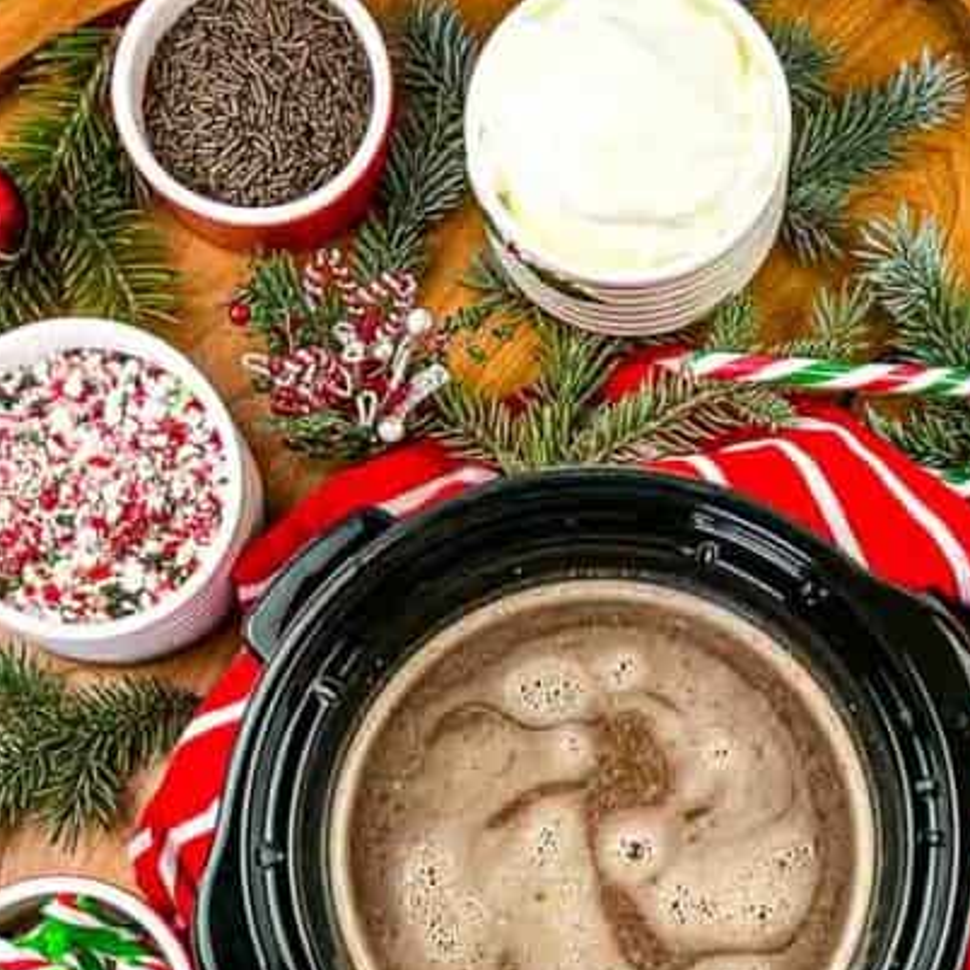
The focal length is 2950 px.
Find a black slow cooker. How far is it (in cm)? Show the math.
Position in the image: (915, 848)
Edges: (249, 722), (961, 968)
Apparent size = √((961 − 249)² + (968 − 722)²) = 753 px
Real size ≈ 20.0 cm
Depth = focal length × real size ÷ apparent size = 2950 × 20.0 ÷ 753 = 78.4 cm
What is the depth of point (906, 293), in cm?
87.1
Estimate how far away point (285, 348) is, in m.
0.868
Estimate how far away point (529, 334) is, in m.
0.884
